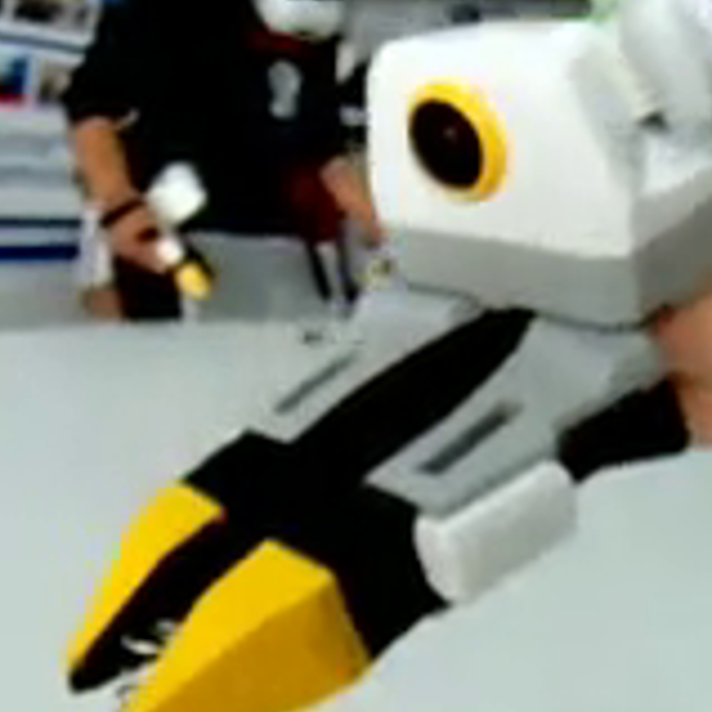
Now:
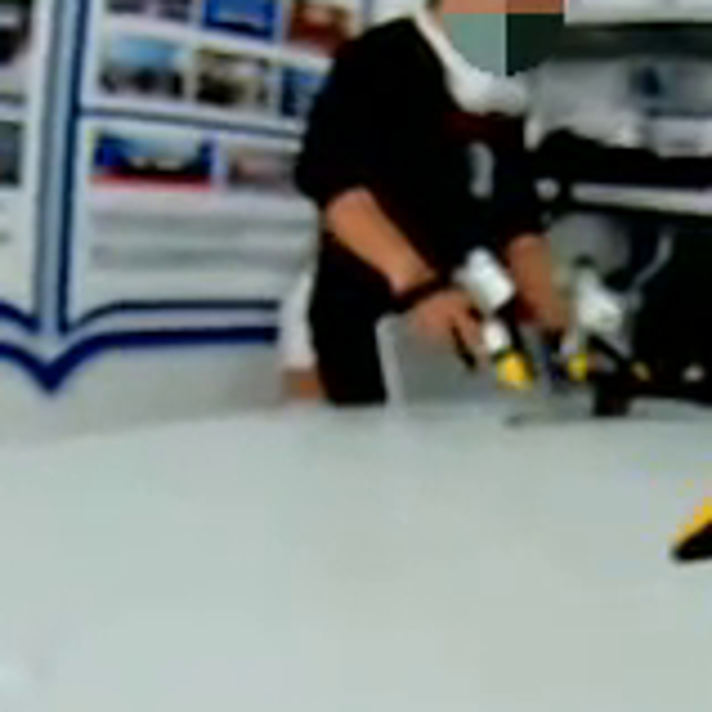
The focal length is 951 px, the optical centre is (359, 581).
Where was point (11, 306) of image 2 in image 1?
out of view
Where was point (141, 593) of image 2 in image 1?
out of view
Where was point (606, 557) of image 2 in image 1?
hidden
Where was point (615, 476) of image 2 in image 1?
hidden
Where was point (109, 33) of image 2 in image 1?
out of view
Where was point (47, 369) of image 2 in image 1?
out of view
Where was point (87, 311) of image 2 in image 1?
out of view
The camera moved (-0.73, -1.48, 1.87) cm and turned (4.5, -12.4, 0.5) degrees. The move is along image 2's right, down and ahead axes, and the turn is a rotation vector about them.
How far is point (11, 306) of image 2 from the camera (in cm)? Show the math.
Same point in image 1: out of view, so can't triangulate
Estimated depth ≈ 214.6 cm
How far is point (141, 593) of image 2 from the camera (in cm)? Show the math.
Same point in image 1: out of view, so can't triangulate
Estimated depth ≈ 66.6 cm
